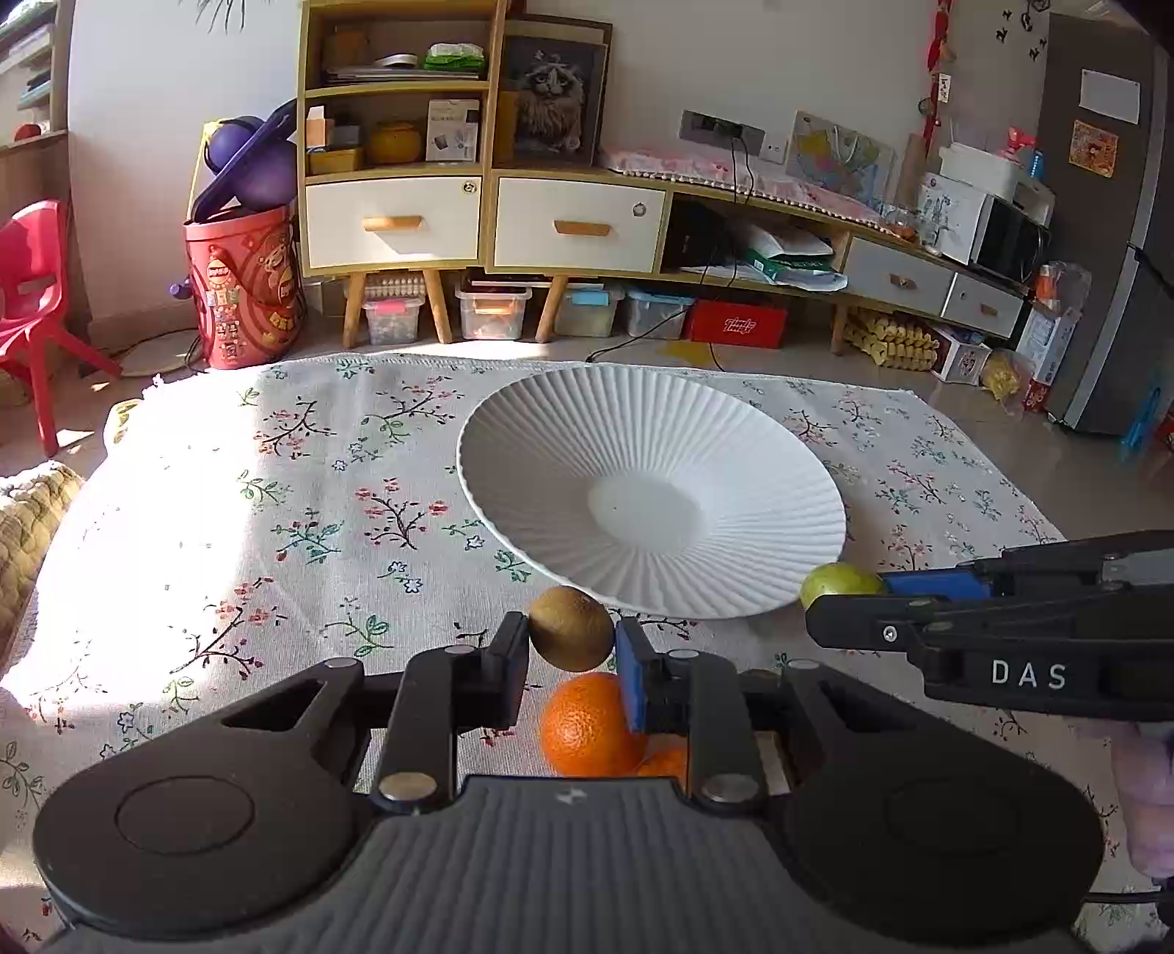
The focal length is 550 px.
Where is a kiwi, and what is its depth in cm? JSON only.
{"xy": [571, 630], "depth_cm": 13.7}
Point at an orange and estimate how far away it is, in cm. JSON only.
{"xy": [587, 723], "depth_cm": 17.1}
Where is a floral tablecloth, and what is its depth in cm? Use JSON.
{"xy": [293, 514], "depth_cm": 27.2}
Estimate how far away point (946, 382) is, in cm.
150.7
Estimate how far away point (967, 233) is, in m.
1.193
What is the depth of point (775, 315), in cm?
134.0
